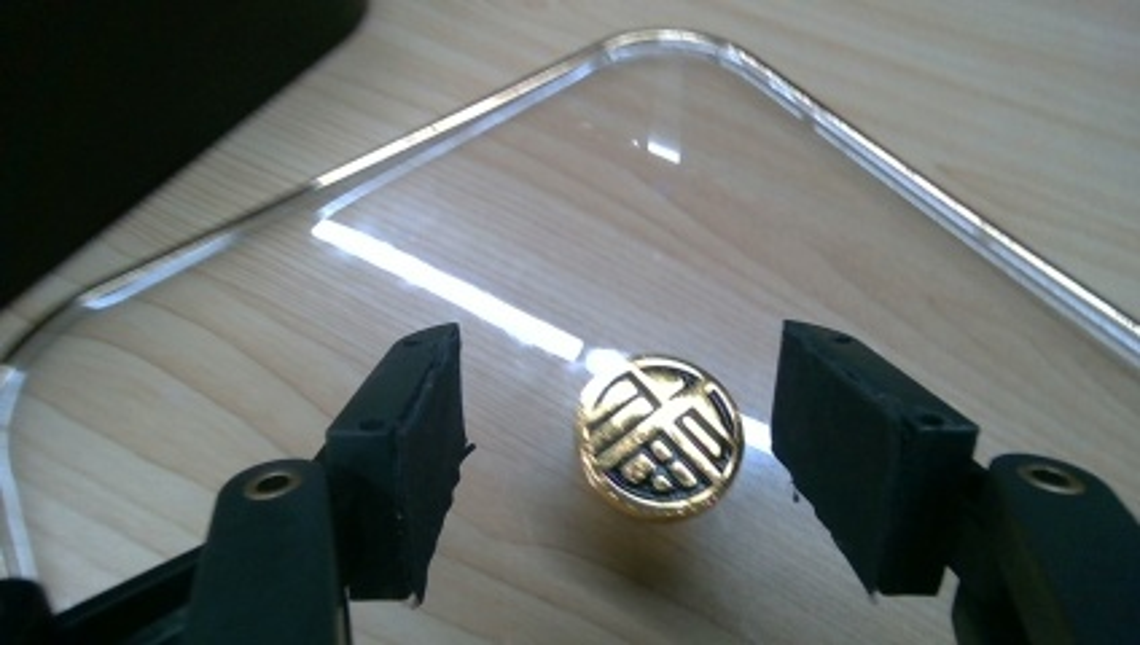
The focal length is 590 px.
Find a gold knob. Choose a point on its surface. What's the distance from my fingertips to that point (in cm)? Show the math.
Where the fingertips would meet: at (615, 356), depth ≈ 11.2 cm
Gold knob: at (660, 436), depth ≈ 13.5 cm
Forward = object depth − fingertip depth = 13.5 − 11.2 = 2.3 cm
Right of the fingertips ≈ 1.2 cm
Down from the fingertips ≈ 2.0 cm
Straight-line distance = √(forward² + right² + down²) = √(2.3² + 1.2² + 2.0²) = 3.3 cm
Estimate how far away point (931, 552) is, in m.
0.072
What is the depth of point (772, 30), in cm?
22.4
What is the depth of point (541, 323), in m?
0.158
